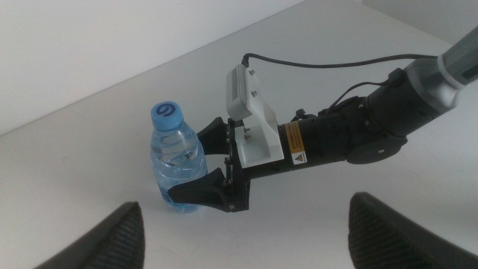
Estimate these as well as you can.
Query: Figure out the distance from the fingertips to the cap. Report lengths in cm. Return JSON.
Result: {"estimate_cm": 23.6}
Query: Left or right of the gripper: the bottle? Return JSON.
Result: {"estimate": "left"}
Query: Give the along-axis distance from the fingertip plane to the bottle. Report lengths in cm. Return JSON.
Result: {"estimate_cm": 23.2}
